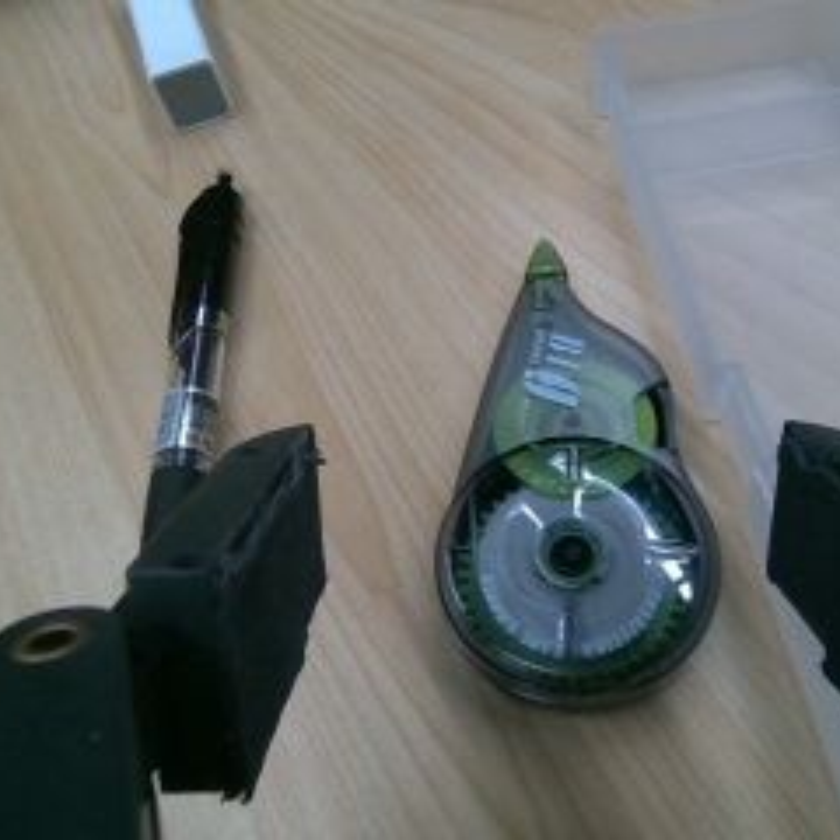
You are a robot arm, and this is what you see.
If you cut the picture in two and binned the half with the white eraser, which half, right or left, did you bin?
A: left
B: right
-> A
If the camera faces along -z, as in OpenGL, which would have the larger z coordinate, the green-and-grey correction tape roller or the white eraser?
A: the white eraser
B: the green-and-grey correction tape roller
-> B
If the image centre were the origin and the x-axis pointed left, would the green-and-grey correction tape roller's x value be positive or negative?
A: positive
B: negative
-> B
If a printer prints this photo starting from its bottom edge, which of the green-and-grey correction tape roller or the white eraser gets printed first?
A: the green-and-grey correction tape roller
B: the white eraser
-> A
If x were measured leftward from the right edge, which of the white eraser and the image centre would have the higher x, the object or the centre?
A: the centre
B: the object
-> B
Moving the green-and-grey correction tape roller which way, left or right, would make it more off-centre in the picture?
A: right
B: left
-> A
